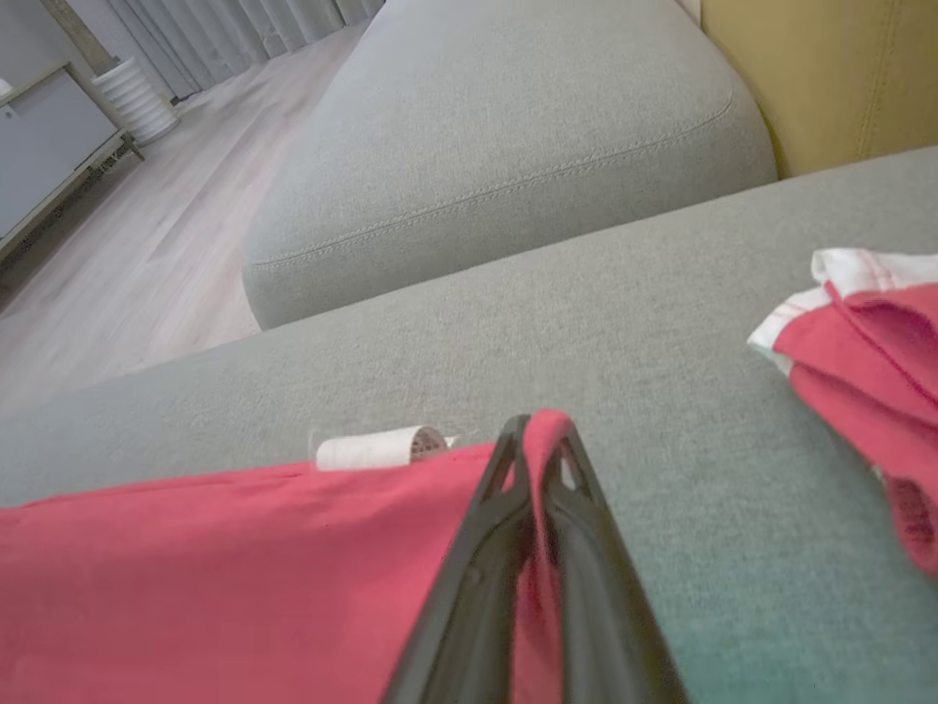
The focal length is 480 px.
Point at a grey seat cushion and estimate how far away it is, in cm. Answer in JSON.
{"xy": [525, 123], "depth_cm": 44.1}
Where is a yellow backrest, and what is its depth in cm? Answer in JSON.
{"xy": [880, 76], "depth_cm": 31.8}
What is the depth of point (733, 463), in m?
0.163
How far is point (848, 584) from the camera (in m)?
0.133
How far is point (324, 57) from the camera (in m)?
2.576
